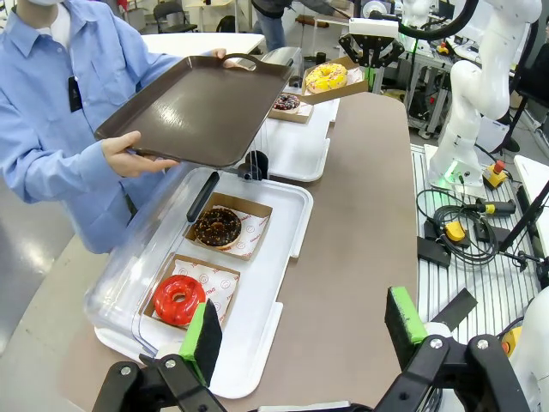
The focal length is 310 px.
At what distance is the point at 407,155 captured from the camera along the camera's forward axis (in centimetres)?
82.5

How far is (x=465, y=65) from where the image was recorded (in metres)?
0.74

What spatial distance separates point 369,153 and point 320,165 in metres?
0.18

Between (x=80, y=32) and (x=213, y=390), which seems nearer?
(x=213, y=390)

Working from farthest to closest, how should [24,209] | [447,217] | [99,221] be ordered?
1. [24,209]
2. [447,217]
3. [99,221]

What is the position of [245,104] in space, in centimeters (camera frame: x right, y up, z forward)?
(-5.3, 20.5, 57.8)

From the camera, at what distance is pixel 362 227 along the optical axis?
65.5cm

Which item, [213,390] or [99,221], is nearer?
[213,390]

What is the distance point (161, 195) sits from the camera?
1.612ft

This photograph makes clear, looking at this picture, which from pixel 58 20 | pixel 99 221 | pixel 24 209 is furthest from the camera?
pixel 24 209

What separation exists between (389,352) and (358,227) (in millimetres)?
277

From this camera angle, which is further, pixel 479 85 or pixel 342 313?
pixel 479 85

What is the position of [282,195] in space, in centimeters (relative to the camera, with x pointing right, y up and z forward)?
(2.1, 3.4, 68.9)

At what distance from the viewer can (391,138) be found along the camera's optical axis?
877 mm

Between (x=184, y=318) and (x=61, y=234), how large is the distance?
165.5 cm

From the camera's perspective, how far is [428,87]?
8.705ft

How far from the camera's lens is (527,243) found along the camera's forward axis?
30.90 inches

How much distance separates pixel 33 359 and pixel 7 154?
4.408 feet

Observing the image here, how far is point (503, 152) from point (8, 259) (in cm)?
420.5

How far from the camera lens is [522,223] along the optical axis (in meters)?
0.59

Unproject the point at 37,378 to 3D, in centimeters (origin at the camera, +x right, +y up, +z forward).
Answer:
(-115.7, -82.6, 103.8)

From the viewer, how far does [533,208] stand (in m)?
0.55

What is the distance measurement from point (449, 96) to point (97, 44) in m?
2.55
